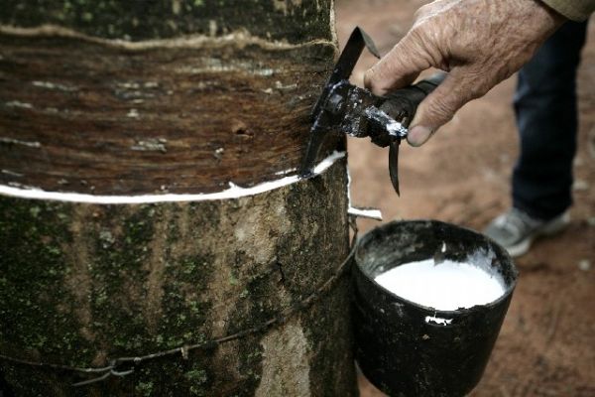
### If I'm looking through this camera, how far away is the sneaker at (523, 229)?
Around 188.1 cm.

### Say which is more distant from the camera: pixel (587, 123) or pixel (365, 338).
Pixel (587, 123) lies farther out.

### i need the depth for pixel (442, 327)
The depth is 106.8 cm.

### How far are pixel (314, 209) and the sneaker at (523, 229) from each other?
Somewhere around 97.5 cm.

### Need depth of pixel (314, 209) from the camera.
The camera is 104.6 cm from pixel (314, 209).

